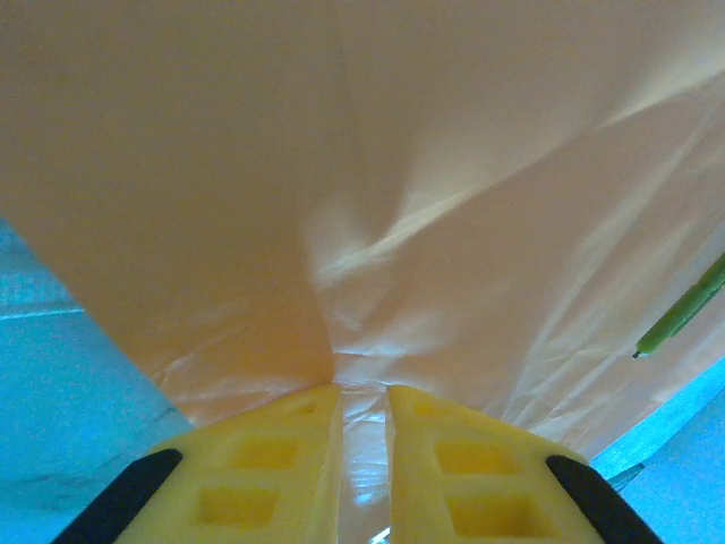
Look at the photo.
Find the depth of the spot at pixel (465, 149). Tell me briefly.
Close to 6.8 centimeters.

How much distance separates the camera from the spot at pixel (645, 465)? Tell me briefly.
The depth is 59.5 centimeters.

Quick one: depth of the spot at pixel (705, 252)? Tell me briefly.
16.1 centimeters.

